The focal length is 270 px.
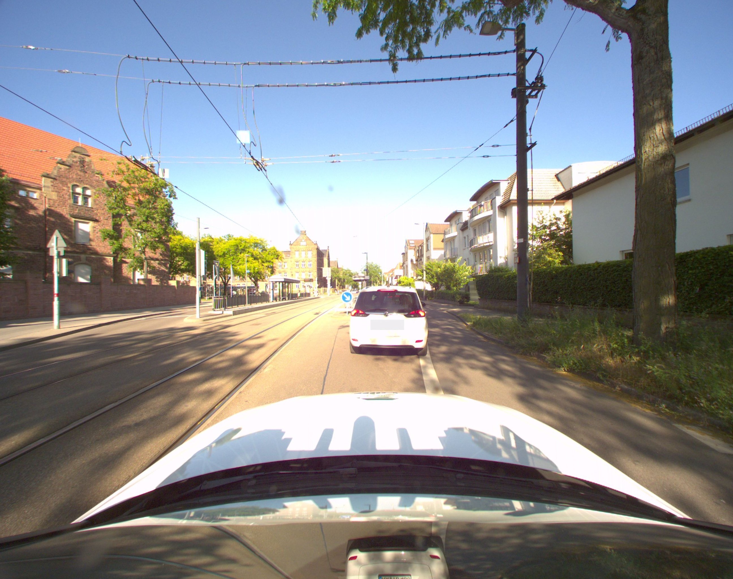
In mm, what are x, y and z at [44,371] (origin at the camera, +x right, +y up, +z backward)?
(-6799, -1712, -5707)

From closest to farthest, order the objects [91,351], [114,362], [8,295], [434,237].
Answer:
[114,362]
[91,351]
[8,295]
[434,237]

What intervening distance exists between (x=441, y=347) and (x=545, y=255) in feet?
44.6

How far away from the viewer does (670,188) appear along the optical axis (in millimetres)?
4403

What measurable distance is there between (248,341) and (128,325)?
9.00 meters

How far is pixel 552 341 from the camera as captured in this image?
226 inches

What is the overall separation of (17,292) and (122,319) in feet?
17.3

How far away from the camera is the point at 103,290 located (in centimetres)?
2015

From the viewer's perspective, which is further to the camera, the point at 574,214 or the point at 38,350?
the point at 574,214

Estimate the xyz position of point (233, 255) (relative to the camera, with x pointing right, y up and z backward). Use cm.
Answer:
(-2726, 623, -5407)

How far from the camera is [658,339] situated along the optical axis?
4.49 m

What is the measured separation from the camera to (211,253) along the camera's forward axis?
52851mm

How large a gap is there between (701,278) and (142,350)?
1418 centimetres

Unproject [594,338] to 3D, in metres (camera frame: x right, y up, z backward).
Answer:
(4.34, -0.98, -5.34)

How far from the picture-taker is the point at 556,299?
11.6m

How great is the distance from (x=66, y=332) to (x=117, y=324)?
3316 mm

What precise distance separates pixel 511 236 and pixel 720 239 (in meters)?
13.9

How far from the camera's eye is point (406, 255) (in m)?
70.2

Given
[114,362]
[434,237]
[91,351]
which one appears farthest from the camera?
[434,237]

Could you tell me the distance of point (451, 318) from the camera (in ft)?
47.1

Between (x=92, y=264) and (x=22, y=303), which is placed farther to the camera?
(x=92, y=264)

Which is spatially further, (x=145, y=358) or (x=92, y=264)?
(x=92, y=264)

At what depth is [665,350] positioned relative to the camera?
4275mm
